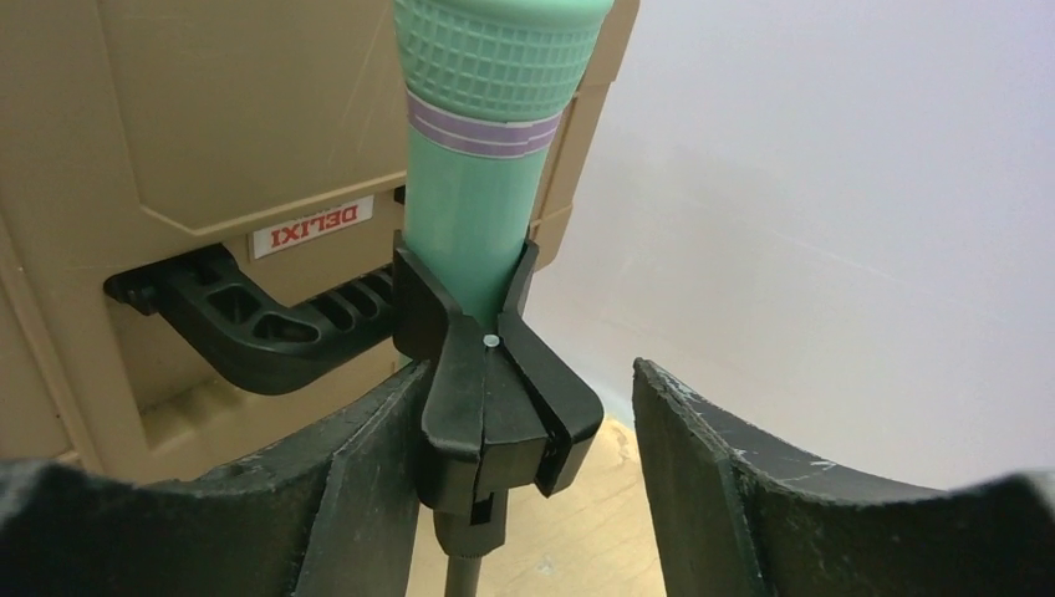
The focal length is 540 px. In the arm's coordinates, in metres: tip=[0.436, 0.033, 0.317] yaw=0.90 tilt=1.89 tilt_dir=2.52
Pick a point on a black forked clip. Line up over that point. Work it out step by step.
Black forked clip: pixel (490, 397)
Spot straight below the gripper: (530, 401)
Error right in the image ≈ -0.012 m
Error up in the image ≈ -0.021 m
Image right, in the arm's axes = (cos(yaw), sin(yaw)) = (cos(0.90), sin(0.90)) = (0.622, 0.783)
Image up, in the arm's axes = (-sin(yaw), cos(yaw)) = (-0.783, 0.622)
Move = error right × image right + error up × image up = -0.012 × (0.622, 0.783) + (-0.021) × (-0.783, 0.622) = (0.009, -0.022) m
Target = tip + move = (0.436, 0.033) + (0.009, -0.022) = (0.445, 0.011) m
Length of the move = √(0.009² + (-0.022)²) = 0.024 m
Lined up to begin with (within 0.02 m)? 0.024 ≥ 0.02, so no
